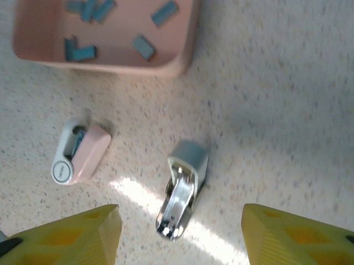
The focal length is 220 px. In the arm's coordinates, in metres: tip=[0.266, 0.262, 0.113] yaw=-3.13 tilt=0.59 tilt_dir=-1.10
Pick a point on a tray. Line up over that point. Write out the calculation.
Tray: pixel (186, 53)
Spot straight below the gripper: (214, 180)
Error right in the picture ≈ -0.015 m
Error up in the picture ≈ 0.105 m
Picture right, in the arm's axes = (cos(yaw), sin(yaw)) = (cos(-3.13), sin(-3.13)) = (-1.000, -0.012)
Picture up, in the arm's axes = (-sin(yaw), cos(yaw)) = (0.012, -1.000)
Move = error right * picture right + error up * picture up = -0.015 * (-1.000, -0.012) + 0.105 * (0.012, -1.000) = (0.016, -0.105) m
Target = tip + move = (0.266, 0.262) + (0.016, -0.105) = (0.282, 0.157) m
Length of the move = sqrt(0.016^2 + (-0.105)^2) = 0.106 m
Lined up already (within 0.02 m)? 0.106 >= 0.02, so no
